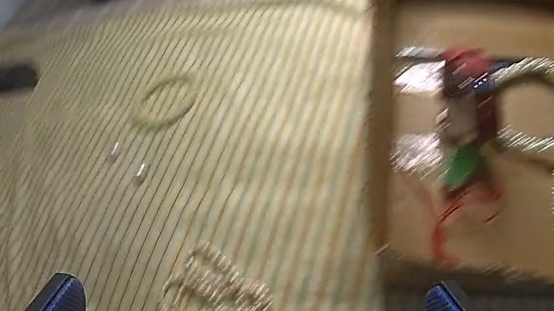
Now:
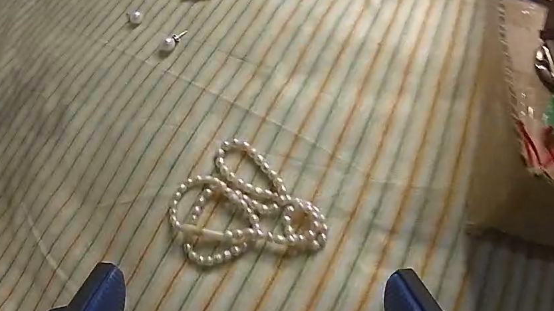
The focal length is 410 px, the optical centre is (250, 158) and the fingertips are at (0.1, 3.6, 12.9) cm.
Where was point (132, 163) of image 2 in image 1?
[128, 271]
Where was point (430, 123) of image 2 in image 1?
[345, 204]
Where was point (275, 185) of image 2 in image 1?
[229, 274]
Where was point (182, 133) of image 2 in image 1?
[160, 244]
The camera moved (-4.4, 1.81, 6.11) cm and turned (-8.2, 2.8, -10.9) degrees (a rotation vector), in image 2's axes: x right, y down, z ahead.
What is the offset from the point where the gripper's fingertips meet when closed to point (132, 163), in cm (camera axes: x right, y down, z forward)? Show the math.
Same point in image 1: (128, 271)
Lens distortion: too large to triangulate
Estimated depth ≈ 19.6 cm
Right of the camera ≈ -5.8 cm
Down from the camera ≈ 0.2 cm
From the fingertips = (right, down, depth) − fingertips = (-5.8, 0.2, 19.6) − (0.1, 3.6, 12.9) = (-5.9, -3.4, 6.7) cm
Between the fingers? no
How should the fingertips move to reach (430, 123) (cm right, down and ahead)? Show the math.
Same point in image 1: (345, 204)
Lens distortion: too large to triangulate
Estimated depth ≈ 18.0 cm
Right of the camera ≈ 8.5 cm
Down from the camera ≈ -1.6 cm
From the fingertips = (right, down, depth) − fingertips = (8.5, -1.6, 18.0) − (0.1, 3.6, 12.9) = (8.4, -5.2, 5.1) cm
Between the fingers? no
